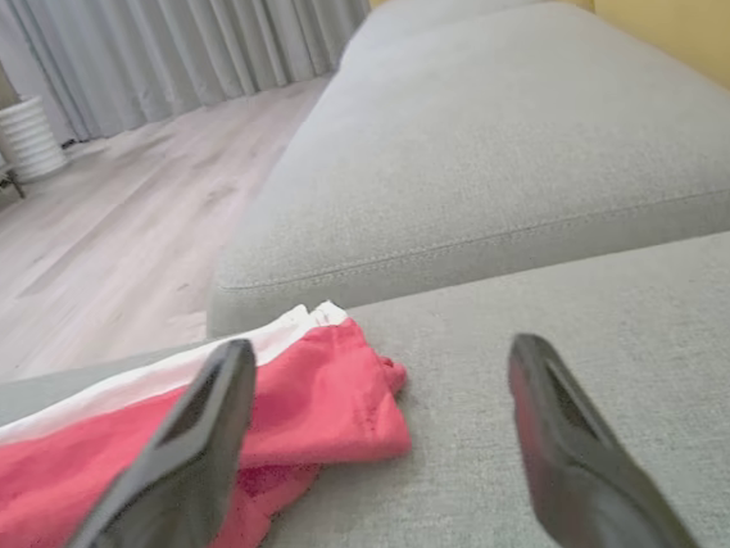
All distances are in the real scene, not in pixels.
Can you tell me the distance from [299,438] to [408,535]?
0.056 meters

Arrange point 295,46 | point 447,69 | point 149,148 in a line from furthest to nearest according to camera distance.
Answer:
point 295,46 > point 149,148 > point 447,69

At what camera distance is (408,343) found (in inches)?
13.25

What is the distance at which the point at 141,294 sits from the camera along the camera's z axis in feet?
4.872

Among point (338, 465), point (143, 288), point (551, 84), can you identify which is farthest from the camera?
point (143, 288)

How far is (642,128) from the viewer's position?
1.835 feet

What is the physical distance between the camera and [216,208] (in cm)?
190.7

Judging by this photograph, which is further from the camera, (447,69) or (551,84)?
(447,69)

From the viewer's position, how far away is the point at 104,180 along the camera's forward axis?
271.9cm

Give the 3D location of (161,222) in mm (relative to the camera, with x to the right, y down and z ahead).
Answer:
(-621, -155, 1947)

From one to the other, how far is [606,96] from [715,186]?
202 millimetres

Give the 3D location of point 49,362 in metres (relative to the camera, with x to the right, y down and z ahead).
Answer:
(-0.654, 0.184, 1.307)

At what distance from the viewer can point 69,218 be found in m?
2.288

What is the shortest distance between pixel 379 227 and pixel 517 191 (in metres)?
0.121

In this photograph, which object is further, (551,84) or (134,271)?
(134,271)

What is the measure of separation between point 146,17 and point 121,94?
17.96 inches

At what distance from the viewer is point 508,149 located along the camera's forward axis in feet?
1.921

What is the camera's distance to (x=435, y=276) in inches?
20.50

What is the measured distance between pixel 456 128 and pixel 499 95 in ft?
0.321

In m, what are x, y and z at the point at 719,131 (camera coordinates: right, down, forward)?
(0.299, -0.120, 0.535)

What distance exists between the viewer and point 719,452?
0.216 metres

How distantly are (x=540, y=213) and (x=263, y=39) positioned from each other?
327.0 centimetres

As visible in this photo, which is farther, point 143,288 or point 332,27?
point 332,27
